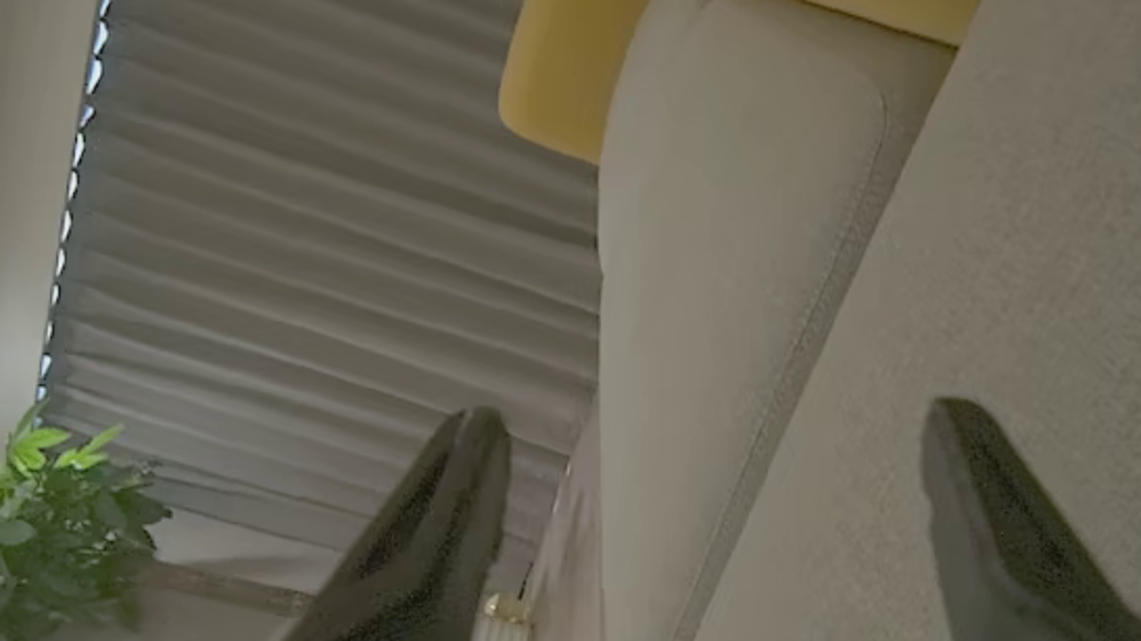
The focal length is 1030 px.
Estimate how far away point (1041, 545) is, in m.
0.087
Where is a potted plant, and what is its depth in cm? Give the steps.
Position in the image: (46, 514)
Edge pixels: (4, 449), (86, 623)
Size in pixels = sqrt((86 - 4)^2 + (623 - 449)^2) = 192 px
Real size: about 66.0 cm
Depth = focal length * real size / size in pixels = 1030 * 66.0 / 192 = 354.1 cm
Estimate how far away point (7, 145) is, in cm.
377.6
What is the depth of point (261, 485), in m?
4.377
